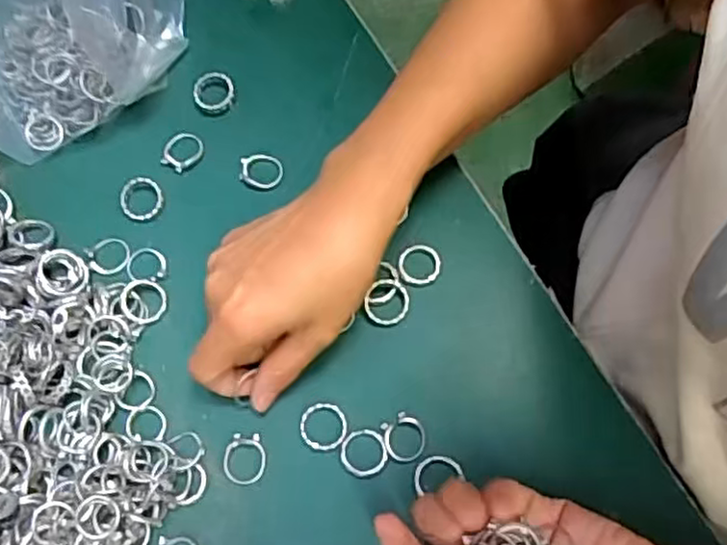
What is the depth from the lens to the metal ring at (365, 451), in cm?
33.6
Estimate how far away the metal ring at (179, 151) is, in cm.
38.9
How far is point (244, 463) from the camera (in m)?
0.34
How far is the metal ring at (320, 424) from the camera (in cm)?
34.0
